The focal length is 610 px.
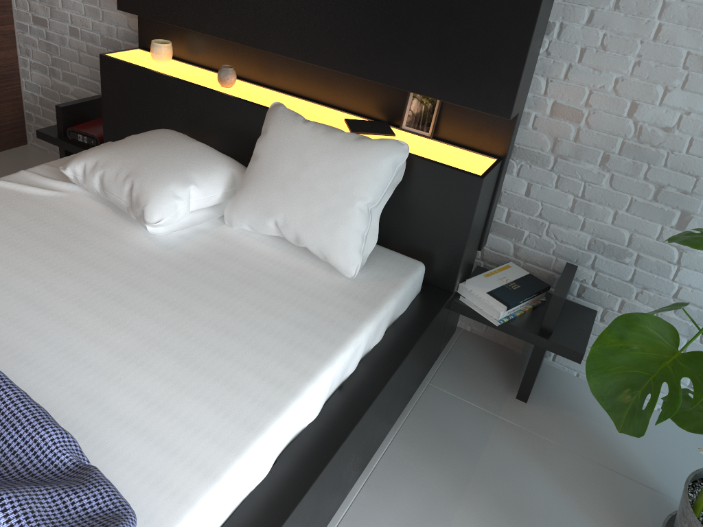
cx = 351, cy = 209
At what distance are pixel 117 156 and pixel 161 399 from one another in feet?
3.23

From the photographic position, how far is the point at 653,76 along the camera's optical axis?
1.82 m

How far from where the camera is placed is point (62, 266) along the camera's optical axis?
173cm

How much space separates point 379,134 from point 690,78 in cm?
96

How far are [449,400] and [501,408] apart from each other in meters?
0.18

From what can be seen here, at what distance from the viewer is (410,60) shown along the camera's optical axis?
77.6 inches

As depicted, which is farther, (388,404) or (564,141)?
(564,141)

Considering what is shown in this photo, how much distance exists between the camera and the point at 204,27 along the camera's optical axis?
232 centimetres

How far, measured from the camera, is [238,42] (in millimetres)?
2271

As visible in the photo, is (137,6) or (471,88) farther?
(137,6)

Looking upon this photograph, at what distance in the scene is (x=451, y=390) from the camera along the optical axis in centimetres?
213

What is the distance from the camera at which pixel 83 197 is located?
209 centimetres

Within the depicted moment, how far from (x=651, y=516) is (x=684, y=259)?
0.79m

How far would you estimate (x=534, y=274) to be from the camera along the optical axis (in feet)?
7.32

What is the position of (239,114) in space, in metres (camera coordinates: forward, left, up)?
(2.24, 0.41, 0.35)

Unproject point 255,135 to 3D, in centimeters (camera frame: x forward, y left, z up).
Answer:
(224, 35, 27)

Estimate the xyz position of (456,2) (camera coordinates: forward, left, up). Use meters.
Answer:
(1.84, -0.32, 0.63)

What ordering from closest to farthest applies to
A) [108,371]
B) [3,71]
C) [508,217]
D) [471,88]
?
[108,371], [471,88], [508,217], [3,71]

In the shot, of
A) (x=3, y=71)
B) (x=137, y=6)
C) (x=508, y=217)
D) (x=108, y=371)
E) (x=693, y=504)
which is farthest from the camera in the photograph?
(x=3, y=71)

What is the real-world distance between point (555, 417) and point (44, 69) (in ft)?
9.48

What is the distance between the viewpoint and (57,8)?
2.93 meters

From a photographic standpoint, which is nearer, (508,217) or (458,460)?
(458,460)

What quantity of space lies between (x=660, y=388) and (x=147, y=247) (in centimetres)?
143
